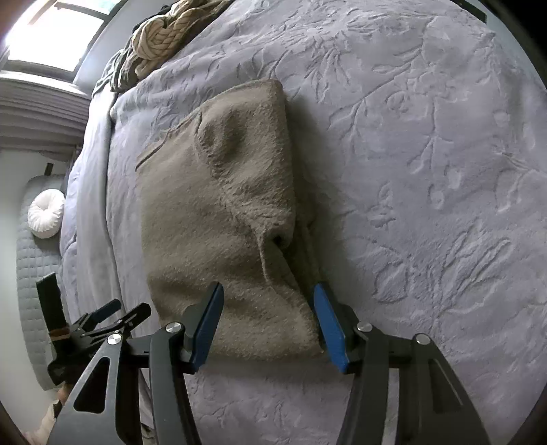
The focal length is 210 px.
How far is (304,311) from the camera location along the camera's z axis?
0.133 m

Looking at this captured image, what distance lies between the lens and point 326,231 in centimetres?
15.4

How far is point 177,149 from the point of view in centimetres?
22.4

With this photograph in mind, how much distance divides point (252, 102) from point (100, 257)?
0.570 m

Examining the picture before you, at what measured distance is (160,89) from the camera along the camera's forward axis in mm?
292

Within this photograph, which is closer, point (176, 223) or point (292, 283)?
point (292, 283)

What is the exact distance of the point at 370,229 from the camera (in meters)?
0.135

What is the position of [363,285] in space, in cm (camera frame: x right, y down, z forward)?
(6.5, 3.6, 13.4)

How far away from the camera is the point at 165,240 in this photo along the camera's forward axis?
0.682 ft

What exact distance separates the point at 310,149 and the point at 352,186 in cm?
4.8

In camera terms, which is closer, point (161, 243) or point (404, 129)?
point (404, 129)

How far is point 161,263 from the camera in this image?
0.669ft

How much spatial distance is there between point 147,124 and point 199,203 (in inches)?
11.72

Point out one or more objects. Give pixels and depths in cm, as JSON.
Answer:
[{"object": "lavender bedspread", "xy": [427, 170], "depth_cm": 10.9}]

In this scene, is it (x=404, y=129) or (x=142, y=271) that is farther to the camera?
(x=142, y=271)

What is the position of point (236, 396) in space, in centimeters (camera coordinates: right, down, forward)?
(-3.5, 17.3, 17.4)

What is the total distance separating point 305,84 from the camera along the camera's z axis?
163 mm

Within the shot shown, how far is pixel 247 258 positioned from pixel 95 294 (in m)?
0.603
